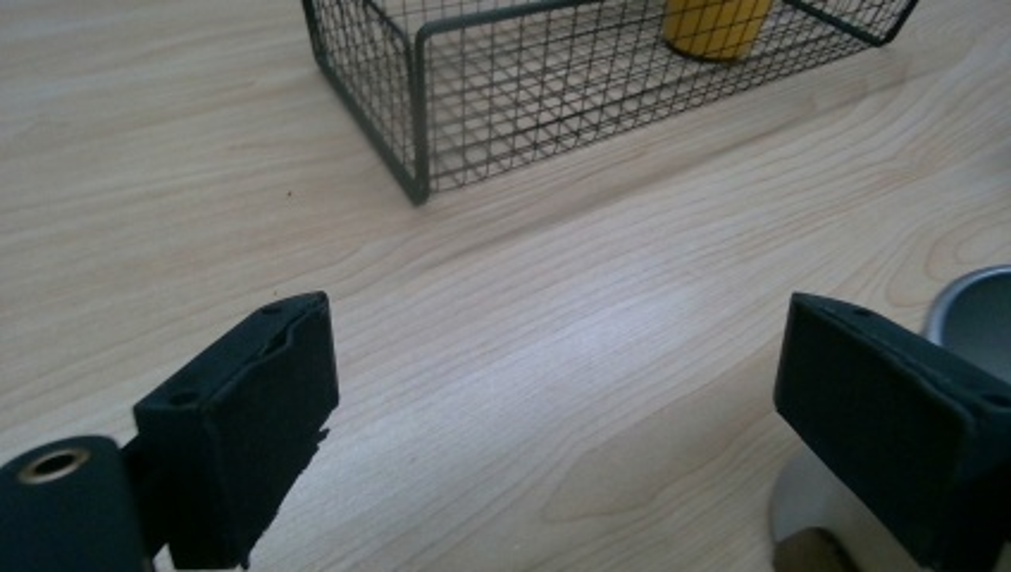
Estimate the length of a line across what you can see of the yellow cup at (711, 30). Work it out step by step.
True span ≈ 6.0 cm
Endpoints: (661, 30), (759, 30)
Span in the image = 759 − 661 = 98 px
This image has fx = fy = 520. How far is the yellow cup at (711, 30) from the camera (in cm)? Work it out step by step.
Depth = focal length × true span / span in the image = 520 × 6.0 / 98 = 31.8 cm
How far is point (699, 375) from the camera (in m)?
0.191
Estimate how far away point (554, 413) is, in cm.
17.9
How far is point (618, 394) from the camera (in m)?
0.185
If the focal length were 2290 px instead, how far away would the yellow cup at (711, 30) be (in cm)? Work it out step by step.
Depth = focal length × true span / span in the image = 2290 × 6.0 / 98 = 140.2 cm
